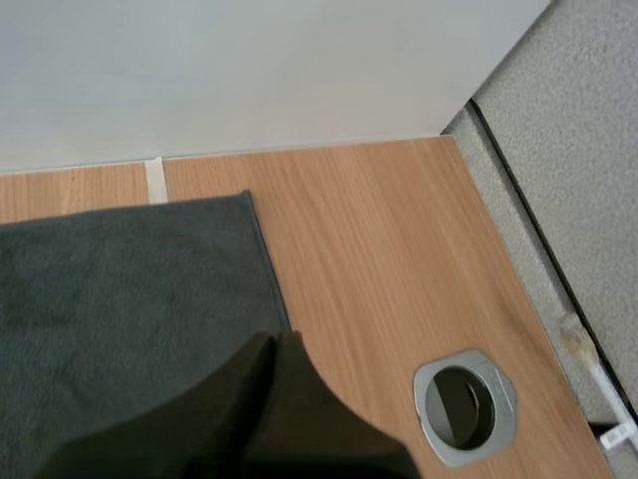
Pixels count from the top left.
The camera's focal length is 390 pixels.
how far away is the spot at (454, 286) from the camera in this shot ~14.2 inches.
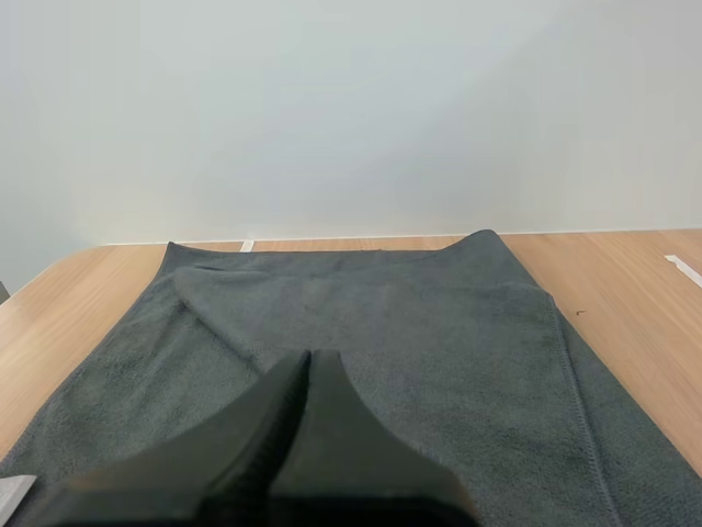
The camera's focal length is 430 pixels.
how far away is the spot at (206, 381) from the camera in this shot ~12.2 inches.
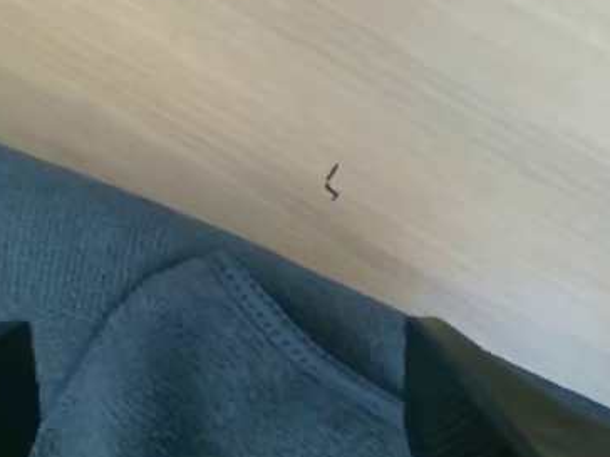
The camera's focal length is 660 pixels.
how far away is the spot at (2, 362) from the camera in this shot ~4.4 inches.
